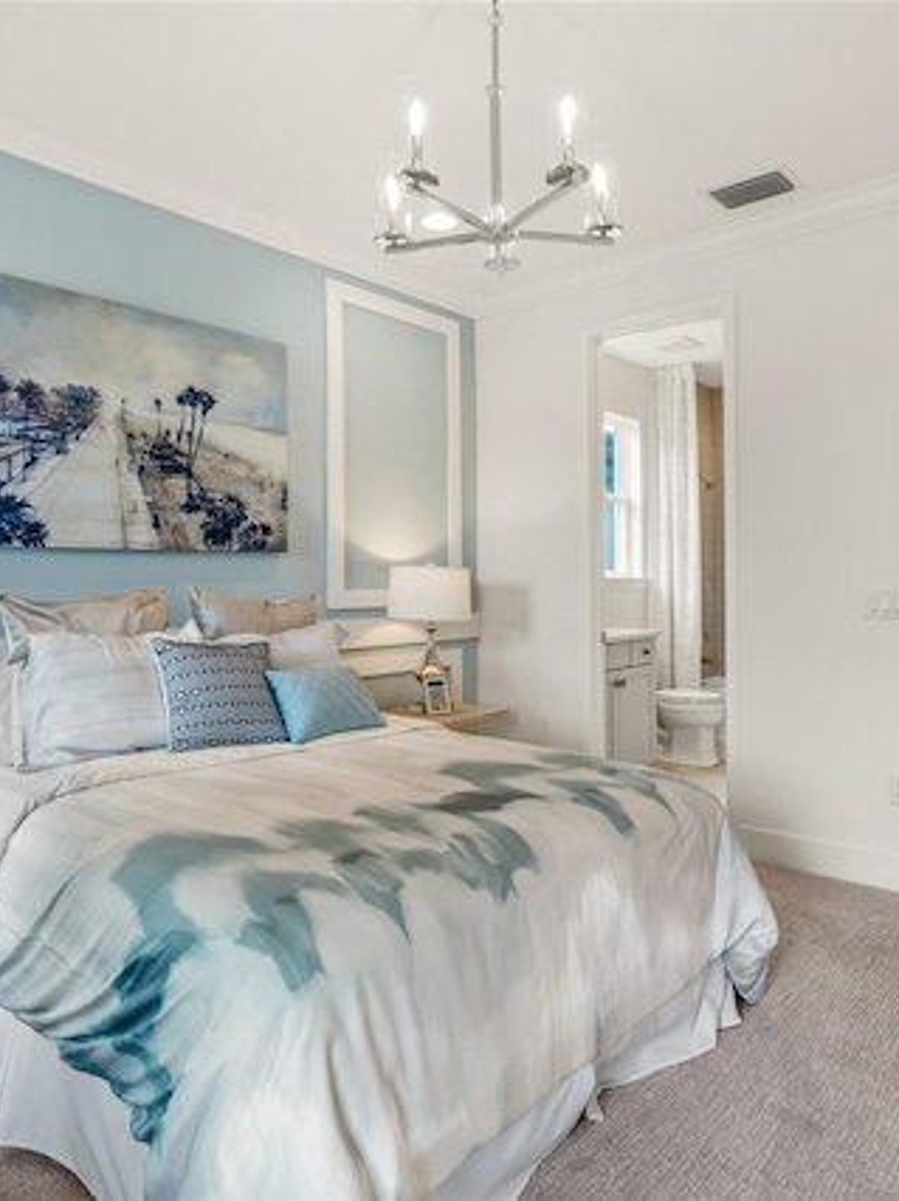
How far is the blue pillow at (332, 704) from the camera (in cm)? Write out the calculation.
Edges: (276, 704), (377, 704)
Real span ~ 32.5 cm
Apparent span = 377 - 276 = 101 px
Focal length ~ 840 px
Depth = focal length * real span / apparent span = 840 * 32.5 / 101 = 270.3 cm
